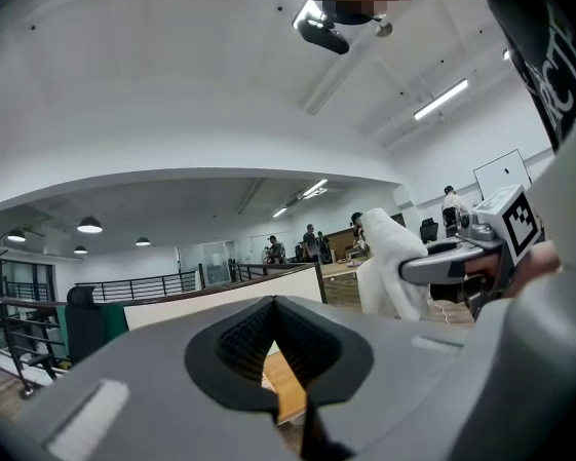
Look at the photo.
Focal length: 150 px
The depth of the point at (x=337, y=136) exceeds that of the point at (x=216, y=116) by 103 cm.
When the point at (x=195, y=107) and the point at (x=397, y=106) are compared by camera distance, the farther is the point at (x=397, y=106).
From the lens, the point at (x=204, y=112) is about 140 cm away.
The estimated depth of the point at (x=223, y=174) from the camera is 154 cm.
The distance from the camera to the point at (x=378, y=142) comes out to 336 cm.
